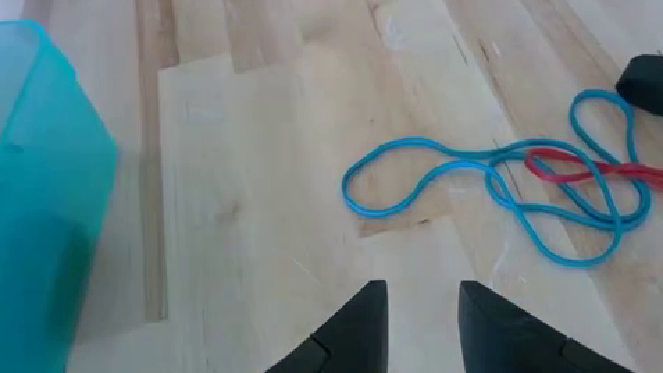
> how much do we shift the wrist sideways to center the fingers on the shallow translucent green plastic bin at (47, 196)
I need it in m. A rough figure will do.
Seen from the wrist camera, the shallow translucent green plastic bin at (47, 196) is offset from the fingertips by 0.14 metres left.
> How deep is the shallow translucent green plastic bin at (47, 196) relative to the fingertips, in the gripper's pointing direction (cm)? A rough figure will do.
To be level with the shallow translucent green plastic bin at (47, 196), the gripper must still advance 7 centimetres.
